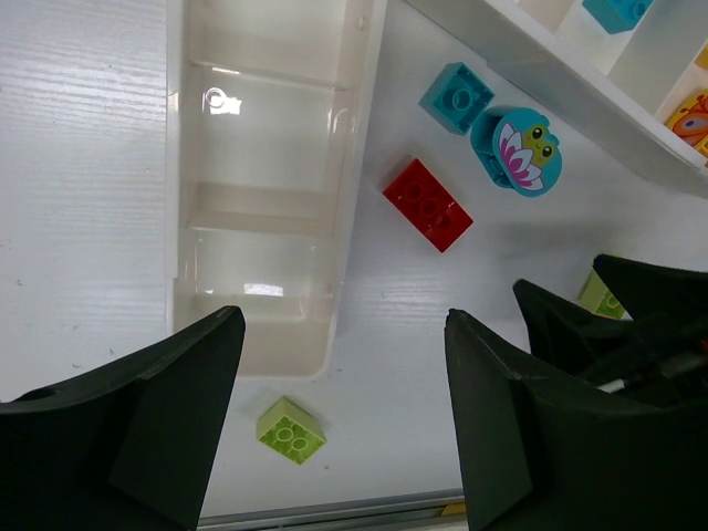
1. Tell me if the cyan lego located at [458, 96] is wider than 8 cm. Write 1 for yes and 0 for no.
0
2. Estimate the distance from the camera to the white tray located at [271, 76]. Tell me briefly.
It's roughly 25.7 cm from the lens.
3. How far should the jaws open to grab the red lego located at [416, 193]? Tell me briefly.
Just about 3.2 cm.
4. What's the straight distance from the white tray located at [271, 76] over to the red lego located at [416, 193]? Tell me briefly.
About 11.5 cm, straight-line.
